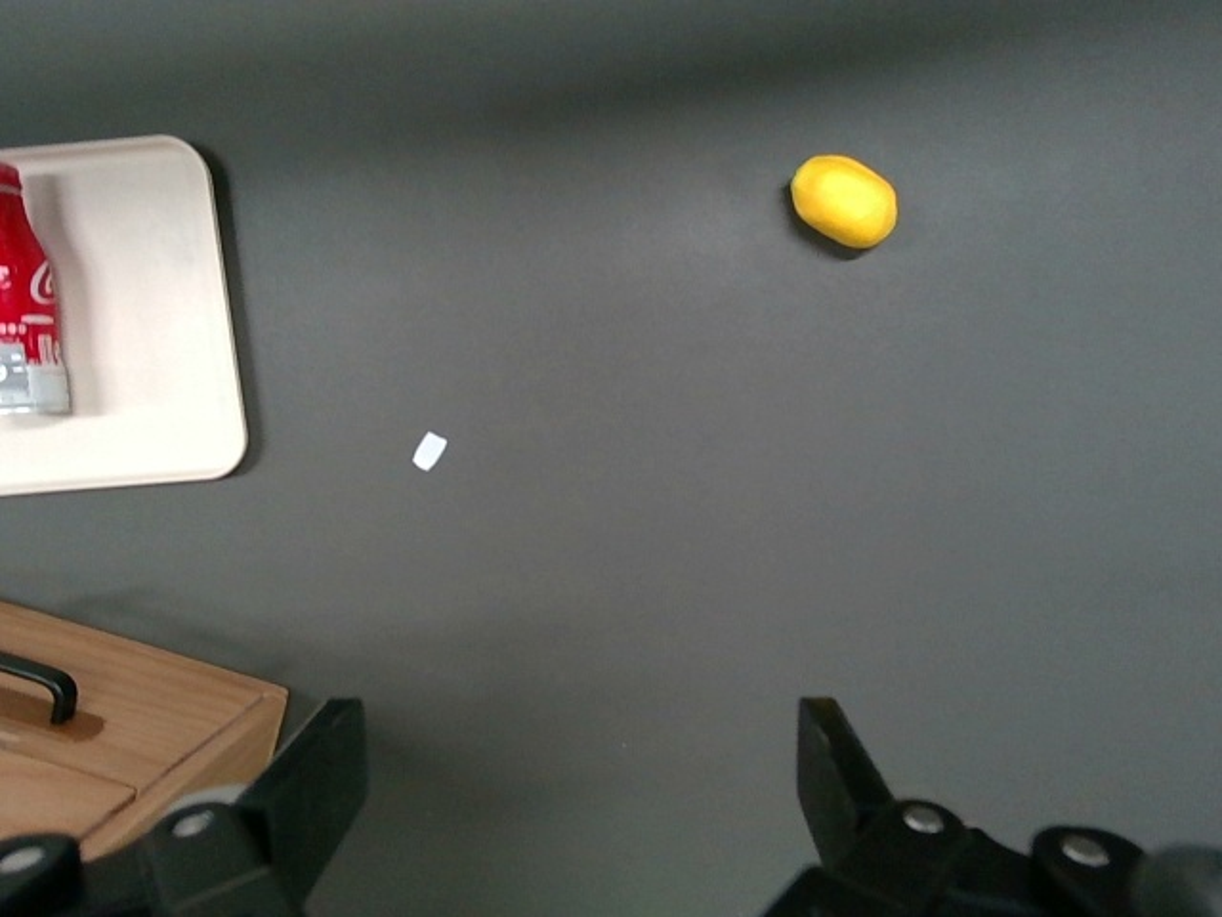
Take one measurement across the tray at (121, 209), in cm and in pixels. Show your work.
Physical size ≈ 26.8 cm
Opposite edges: (97, 142), (124, 483)
Size in pixels = sqrt((124 - 97)^2 + (483 - 142)^2) = 342 px
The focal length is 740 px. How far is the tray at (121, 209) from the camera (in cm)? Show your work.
Distance = focal length * physical size / size in pixels = 740 * 26.8 / 342 = 58.0 cm
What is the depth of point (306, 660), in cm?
60.6
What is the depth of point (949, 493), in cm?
58.4
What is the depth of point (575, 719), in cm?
60.8
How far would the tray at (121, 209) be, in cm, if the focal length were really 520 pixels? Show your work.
Distance = focal length * physical size / size in pixels = 520 * 26.8 / 342 = 40.7 cm
